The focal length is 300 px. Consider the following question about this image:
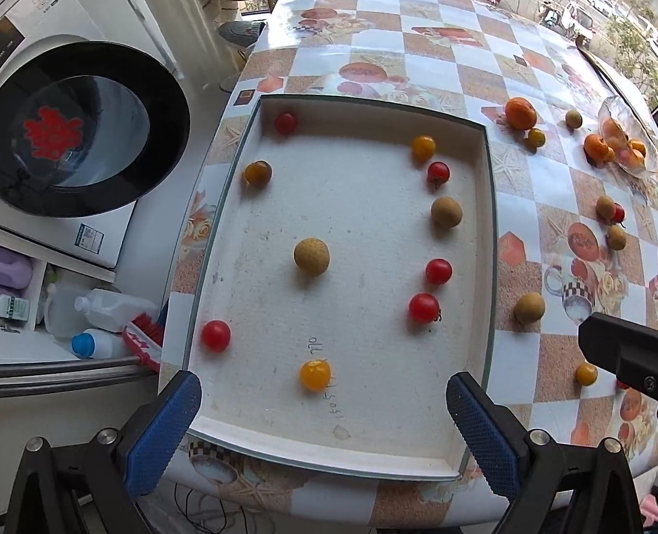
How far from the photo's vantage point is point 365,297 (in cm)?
22.1

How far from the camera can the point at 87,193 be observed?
0.545 meters

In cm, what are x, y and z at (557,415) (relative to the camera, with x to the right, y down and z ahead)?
(21.4, 13.2, 19.0)

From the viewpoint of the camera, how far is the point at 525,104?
234mm

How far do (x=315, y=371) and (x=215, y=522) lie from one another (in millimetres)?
899

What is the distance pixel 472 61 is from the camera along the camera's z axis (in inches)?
11.46

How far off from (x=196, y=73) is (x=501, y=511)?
1438 millimetres

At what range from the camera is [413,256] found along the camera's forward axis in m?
0.228

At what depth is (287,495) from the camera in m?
0.186

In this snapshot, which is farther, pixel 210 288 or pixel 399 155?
pixel 399 155

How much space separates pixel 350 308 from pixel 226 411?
0.419 ft

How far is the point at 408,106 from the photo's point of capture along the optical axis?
0.758ft

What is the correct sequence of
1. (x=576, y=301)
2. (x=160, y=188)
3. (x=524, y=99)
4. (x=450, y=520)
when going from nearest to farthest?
(x=450, y=520) → (x=576, y=301) → (x=524, y=99) → (x=160, y=188)

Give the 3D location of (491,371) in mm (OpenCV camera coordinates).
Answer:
(134, 83, 207)

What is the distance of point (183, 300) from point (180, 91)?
42.6cm

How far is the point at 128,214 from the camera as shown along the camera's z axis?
829 millimetres

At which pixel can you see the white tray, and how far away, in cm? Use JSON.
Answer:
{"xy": [489, 228], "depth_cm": 20.8}
